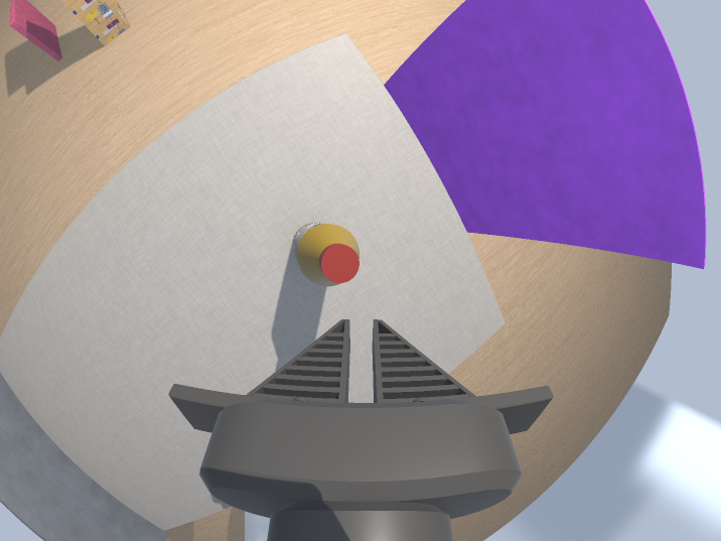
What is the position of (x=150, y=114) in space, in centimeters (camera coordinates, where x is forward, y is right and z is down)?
(89.0, -91.7, -68.1)

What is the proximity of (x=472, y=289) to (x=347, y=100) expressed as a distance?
36.3 cm

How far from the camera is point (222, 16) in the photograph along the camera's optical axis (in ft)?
2.855

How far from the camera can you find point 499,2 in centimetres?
31.8

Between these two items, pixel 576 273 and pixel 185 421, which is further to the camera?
pixel 576 273

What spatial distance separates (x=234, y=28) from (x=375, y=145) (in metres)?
1.235

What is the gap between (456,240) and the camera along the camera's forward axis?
443 mm

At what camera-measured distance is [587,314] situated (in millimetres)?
1899

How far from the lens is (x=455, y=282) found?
456 mm

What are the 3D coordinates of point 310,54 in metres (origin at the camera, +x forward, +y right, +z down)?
(0.330, -0.072, -0.311)

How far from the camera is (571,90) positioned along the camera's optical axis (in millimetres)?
341

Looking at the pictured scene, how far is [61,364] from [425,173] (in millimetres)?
704

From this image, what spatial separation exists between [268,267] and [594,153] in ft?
1.973

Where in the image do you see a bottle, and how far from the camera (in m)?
[332, 258], 0.217 m

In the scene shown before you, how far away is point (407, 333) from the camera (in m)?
0.448

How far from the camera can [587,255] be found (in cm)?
176.4

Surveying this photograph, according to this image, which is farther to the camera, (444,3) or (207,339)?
(444,3)

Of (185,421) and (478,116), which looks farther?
(478,116)
